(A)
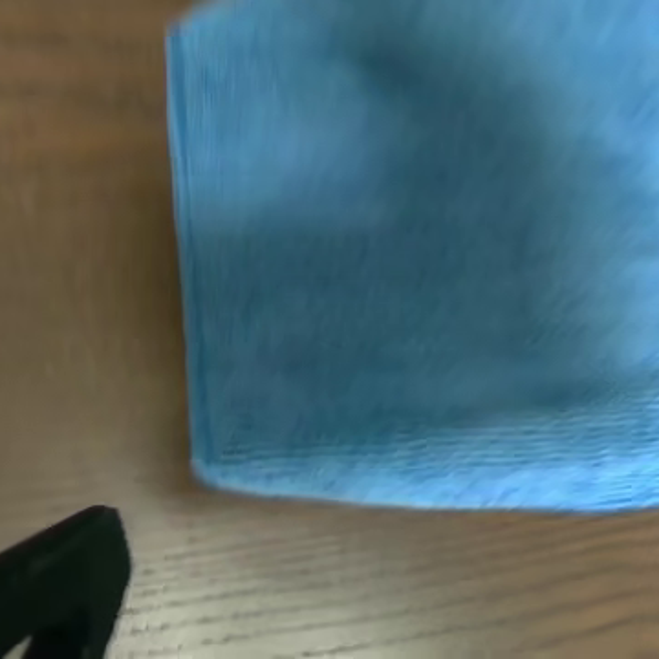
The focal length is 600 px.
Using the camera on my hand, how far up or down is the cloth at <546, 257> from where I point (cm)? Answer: up: 1.7 cm
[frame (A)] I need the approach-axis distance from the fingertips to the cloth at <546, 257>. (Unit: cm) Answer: 8.8 cm
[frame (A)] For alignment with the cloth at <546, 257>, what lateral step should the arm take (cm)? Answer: right: 4.1 cm
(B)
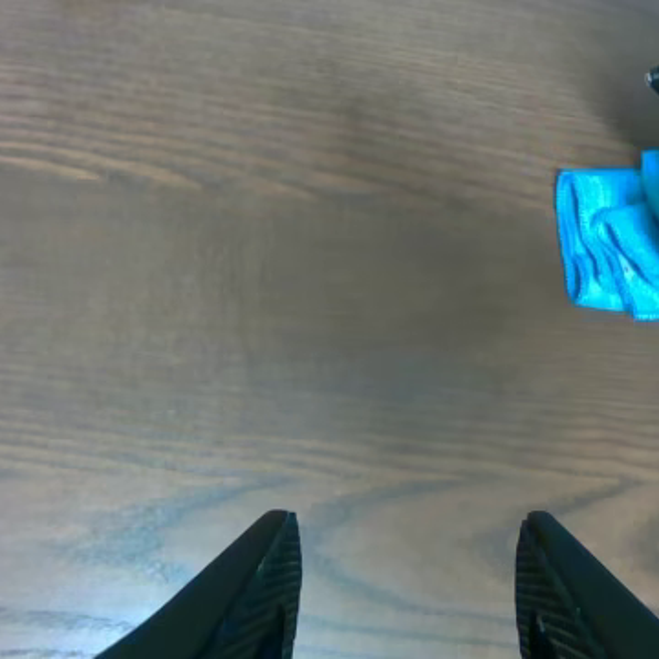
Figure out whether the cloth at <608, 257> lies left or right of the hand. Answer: right
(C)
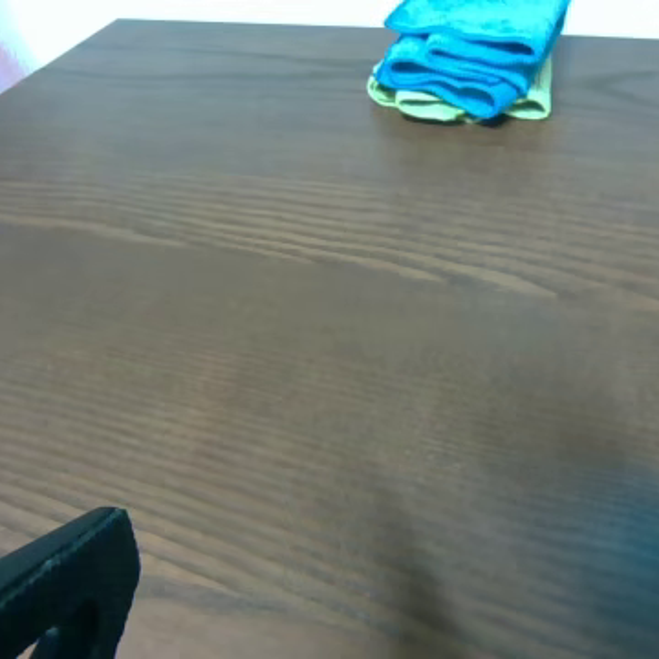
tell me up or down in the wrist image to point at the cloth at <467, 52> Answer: up
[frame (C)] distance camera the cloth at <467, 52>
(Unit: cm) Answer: 41.4 cm
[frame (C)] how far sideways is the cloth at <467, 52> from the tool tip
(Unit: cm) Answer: right: 4.5 cm
